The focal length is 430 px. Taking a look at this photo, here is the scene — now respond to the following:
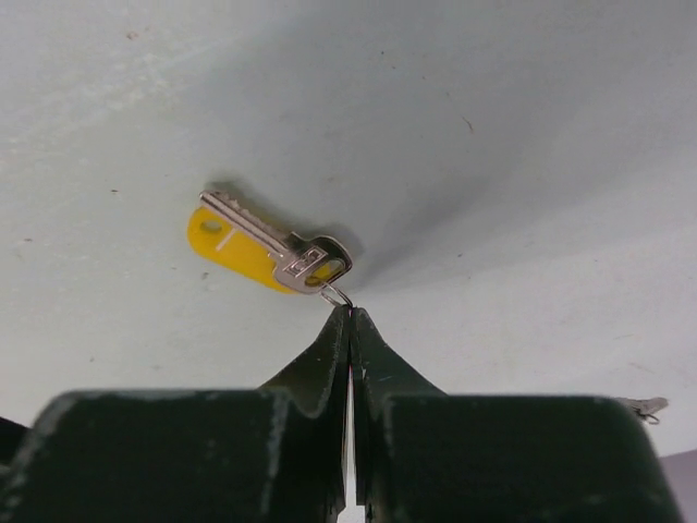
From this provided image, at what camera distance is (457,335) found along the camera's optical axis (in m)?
0.202

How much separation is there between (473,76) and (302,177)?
2.09 inches

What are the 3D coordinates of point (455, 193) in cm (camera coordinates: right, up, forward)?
(3.3, 2.3, 13.7)

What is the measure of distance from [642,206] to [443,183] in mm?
80

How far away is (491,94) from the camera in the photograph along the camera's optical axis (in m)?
0.113

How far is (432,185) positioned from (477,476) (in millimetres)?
111

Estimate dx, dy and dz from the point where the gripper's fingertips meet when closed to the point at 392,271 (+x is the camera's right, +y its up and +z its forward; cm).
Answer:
(1.6, 1.4, 1.1)

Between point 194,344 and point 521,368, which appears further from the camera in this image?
point 521,368

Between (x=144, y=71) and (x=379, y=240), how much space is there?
84 millimetres

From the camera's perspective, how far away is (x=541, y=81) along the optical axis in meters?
0.112

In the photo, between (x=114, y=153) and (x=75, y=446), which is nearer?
(x=75, y=446)

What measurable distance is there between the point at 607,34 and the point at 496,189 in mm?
49

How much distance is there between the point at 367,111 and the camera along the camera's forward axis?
0.112 meters

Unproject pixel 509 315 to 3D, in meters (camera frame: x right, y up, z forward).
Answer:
(0.072, -0.024, 0.195)

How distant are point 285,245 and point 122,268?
0.056 m

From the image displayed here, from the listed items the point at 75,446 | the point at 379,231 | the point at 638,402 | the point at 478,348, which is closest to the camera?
the point at 75,446

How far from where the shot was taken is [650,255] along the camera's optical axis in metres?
0.177

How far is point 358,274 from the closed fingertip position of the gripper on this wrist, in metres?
0.017

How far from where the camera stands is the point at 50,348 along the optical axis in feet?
0.552

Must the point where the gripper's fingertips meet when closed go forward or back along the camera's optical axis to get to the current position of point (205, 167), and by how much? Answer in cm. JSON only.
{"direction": "back", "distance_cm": 3.3}

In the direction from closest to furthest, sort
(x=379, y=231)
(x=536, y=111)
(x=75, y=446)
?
1. (x=75, y=446)
2. (x=536, y=111)
3. (x=379, y=231)

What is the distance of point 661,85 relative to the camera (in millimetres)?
118

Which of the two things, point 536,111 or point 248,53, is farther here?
point 536,111

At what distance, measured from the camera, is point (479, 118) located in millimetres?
118

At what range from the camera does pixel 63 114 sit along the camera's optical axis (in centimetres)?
10.1

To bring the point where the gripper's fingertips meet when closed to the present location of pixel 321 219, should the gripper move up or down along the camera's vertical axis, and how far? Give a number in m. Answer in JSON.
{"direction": "up", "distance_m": 0.031}

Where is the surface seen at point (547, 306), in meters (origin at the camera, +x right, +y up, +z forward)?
(0.089, -0.019, 0.194)
